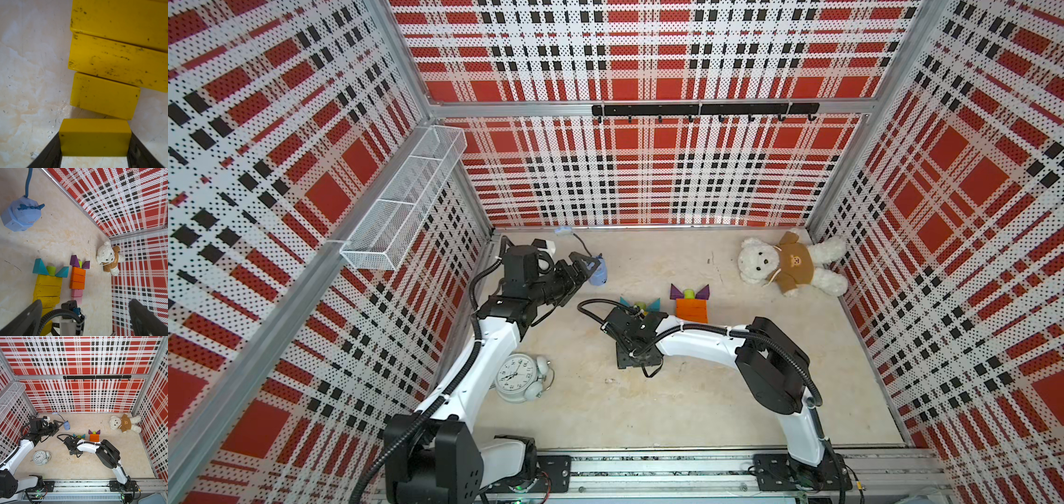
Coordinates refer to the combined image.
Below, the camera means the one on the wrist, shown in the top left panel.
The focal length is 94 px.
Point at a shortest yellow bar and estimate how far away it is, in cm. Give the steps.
Location: (104, 96)
Opposite edges: (72, 88), (136, 104)
Span in the image = sqrt((136 - 72)**2 + (104 - 88)**2) = 66 px
Real span ~ 6.0 cm
Depth = focal length * real span / span in the image = 94 * 6.0 / 66 = 8.5 cm
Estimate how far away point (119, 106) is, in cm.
8.7
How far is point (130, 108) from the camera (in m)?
0.09
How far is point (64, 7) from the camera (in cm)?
8.9
